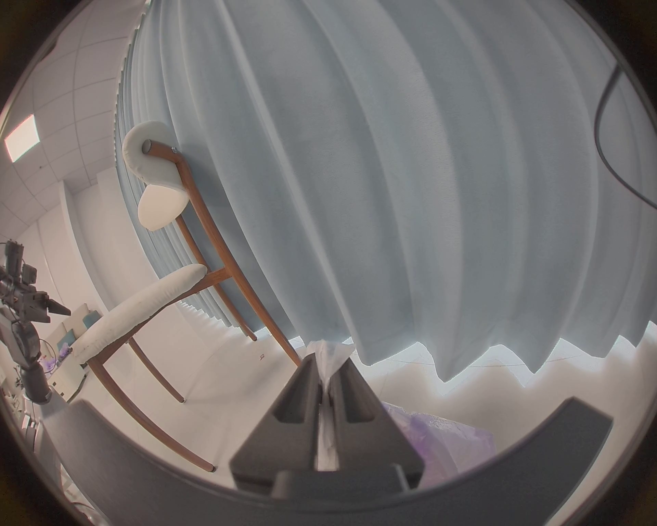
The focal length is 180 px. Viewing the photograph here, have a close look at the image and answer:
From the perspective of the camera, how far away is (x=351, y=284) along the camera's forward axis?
34.2 cm

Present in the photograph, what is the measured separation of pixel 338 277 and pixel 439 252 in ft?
0.597

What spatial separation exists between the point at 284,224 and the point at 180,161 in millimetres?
295

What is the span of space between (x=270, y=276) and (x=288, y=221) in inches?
5.72

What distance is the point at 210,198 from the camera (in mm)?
435

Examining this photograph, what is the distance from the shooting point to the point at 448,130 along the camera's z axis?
15.1cm

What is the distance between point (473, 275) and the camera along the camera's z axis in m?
0.214

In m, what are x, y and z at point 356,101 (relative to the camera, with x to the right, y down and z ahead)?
(0.047, -0.261, 0.222)

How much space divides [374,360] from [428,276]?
11.09 inches

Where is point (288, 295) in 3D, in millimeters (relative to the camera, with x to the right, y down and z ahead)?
(-102, 82, 454)

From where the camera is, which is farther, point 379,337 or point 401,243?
point 379,337

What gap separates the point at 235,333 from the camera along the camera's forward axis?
83.9cm

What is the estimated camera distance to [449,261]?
0.214 meters

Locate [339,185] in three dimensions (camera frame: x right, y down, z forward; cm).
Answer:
(2.1, -13.1, 28.1)

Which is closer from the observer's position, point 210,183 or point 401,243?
point 401,243

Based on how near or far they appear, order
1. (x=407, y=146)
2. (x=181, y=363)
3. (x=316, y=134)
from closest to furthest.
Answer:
(x=407, y=146) < (x=316, y=134) < (x=181, y=363)

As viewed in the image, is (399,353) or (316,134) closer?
(316,134)

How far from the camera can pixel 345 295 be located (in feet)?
1.143

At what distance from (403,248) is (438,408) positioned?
36.7cm

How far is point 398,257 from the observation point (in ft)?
1.103

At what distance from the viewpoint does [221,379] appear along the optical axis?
22.71 inches

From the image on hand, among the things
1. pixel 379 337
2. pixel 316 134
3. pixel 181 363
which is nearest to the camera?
pixel 316 134

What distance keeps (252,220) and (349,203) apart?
8.95 inches
